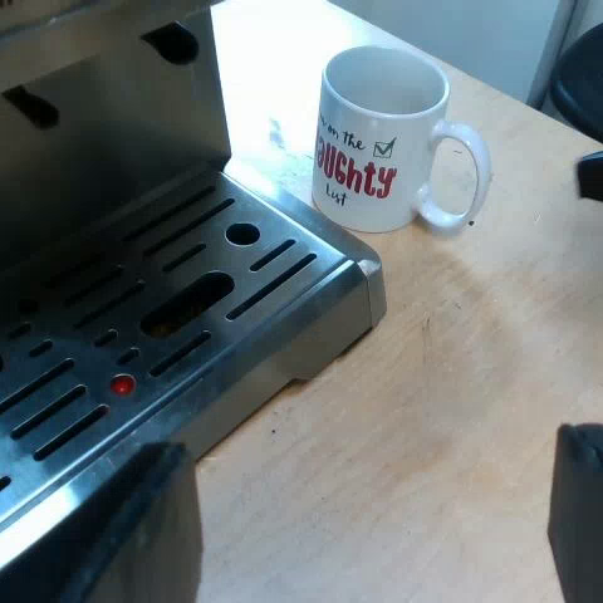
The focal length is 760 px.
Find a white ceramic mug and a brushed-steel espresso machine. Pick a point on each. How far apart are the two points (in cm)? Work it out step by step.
White ceramic mug: pixel (382, 128), depth ≈ 45.4 cm
Brushed-steel espresso machine: pixel (131, 300), depth ≈ 38.0 cm
Gap in the image plane ≈ 16.5 cm
Depth gap = 45.4 - 38.0 = 7.4 cm
Distance = √(gap in the image plane² + depth gap²) = √(16.5² + 7.4²) = 18.1 cm
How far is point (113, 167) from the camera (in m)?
0.398
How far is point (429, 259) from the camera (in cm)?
51.0
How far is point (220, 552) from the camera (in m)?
0.358
